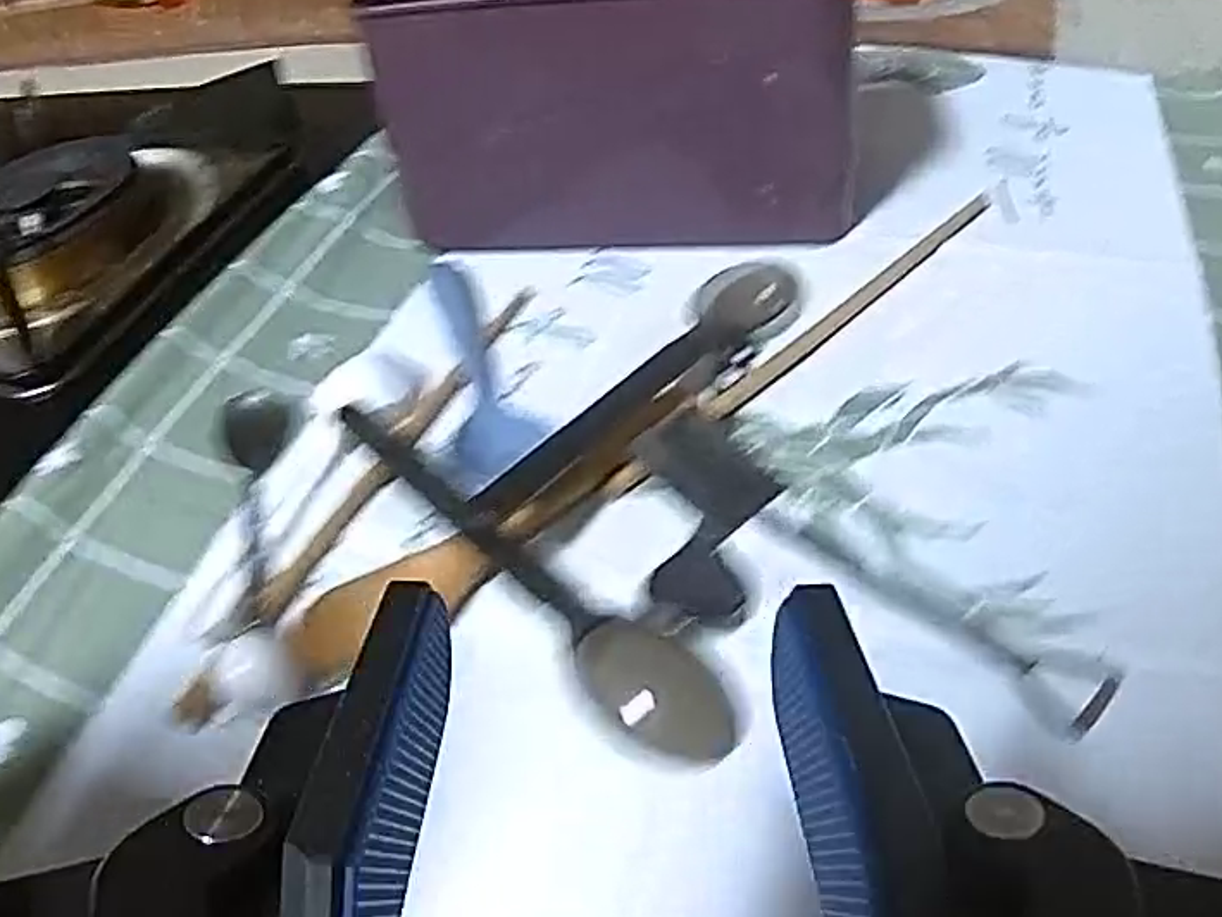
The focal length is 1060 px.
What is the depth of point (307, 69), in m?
0.64
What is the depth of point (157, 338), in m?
0.38
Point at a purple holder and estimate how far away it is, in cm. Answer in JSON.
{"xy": [657, 85], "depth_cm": 37.1}
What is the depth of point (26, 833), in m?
0.23
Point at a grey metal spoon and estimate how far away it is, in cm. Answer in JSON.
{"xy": [657, 692], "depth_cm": 24.9}
